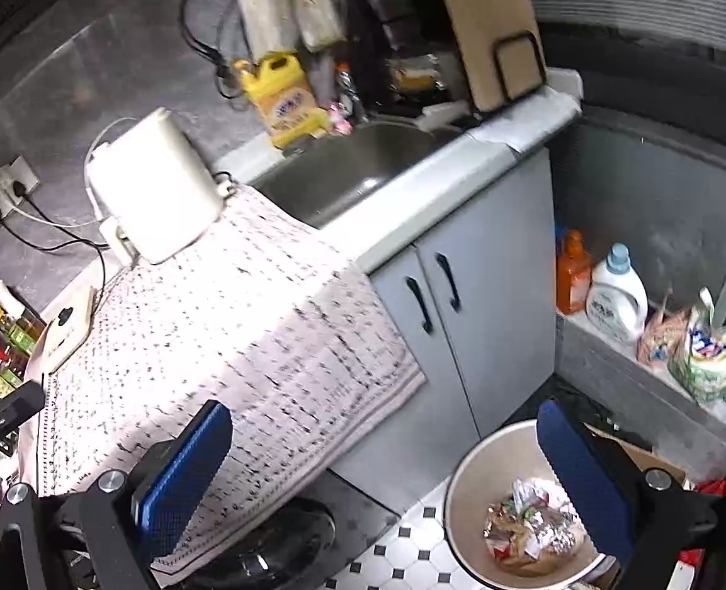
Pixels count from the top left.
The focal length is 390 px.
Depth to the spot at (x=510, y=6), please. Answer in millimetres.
About 477 mm from the camera.
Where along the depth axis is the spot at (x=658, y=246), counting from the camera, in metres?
It's roughly 0.652 m from the lens.
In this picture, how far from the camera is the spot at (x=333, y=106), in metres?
About 0.695 m.
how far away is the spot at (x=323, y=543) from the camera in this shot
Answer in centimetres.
It's about 78.0 cm away.
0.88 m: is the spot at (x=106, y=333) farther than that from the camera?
No.
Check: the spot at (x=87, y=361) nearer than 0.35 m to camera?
No.
